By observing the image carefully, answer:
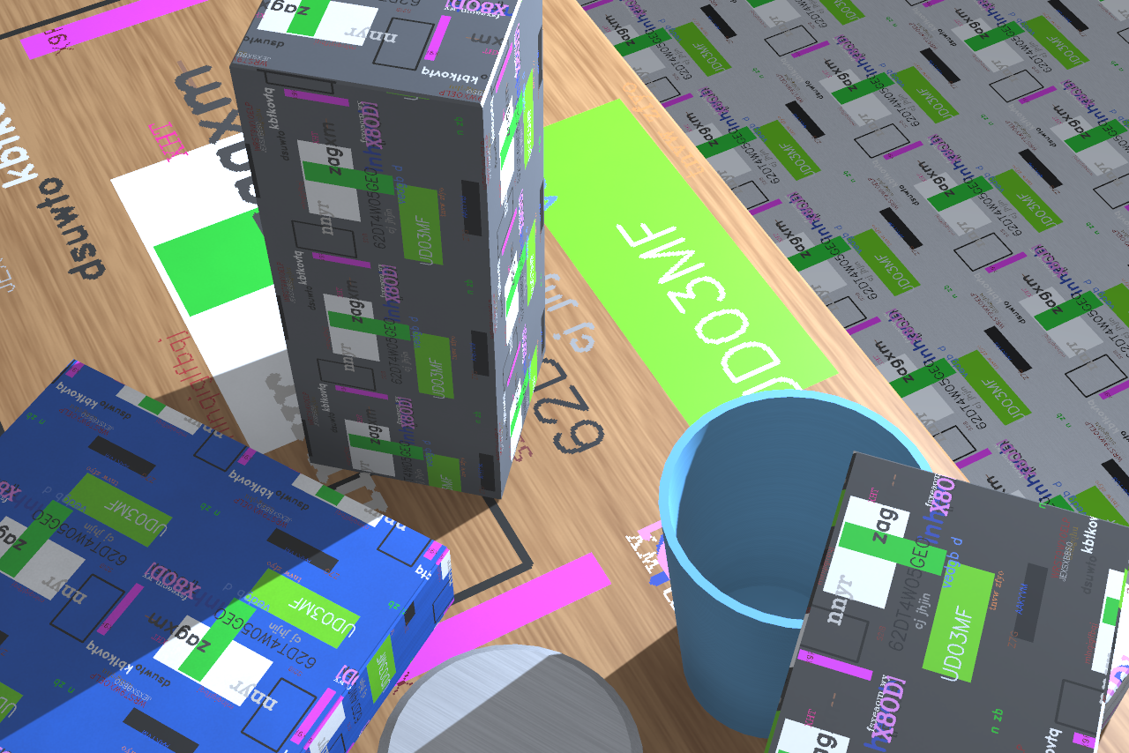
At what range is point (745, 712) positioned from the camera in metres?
0.563

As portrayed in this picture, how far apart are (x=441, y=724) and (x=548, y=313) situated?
0.203 meters

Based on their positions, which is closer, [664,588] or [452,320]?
[452,320]

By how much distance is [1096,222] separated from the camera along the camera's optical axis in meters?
1.896

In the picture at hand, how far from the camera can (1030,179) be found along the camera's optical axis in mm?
1935

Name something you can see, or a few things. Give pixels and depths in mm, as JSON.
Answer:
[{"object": "cup", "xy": [758, 536], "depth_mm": 591}]

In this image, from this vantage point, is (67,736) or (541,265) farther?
(541,265)

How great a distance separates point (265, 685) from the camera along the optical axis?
0.552 meters

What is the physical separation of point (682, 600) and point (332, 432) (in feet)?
0.536

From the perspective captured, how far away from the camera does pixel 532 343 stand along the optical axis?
64.2 centimetres

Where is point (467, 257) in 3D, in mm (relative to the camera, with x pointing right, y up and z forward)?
(-30, 37, 530)

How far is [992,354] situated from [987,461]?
13.7 cm

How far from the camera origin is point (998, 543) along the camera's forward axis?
37.5 centimetres

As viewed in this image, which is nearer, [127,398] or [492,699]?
[492,699]

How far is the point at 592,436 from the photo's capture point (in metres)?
0.655

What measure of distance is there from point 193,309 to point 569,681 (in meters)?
0.241

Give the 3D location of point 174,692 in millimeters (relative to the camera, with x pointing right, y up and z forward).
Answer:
(-126, -102, 550)

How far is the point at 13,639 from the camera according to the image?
0.562 m
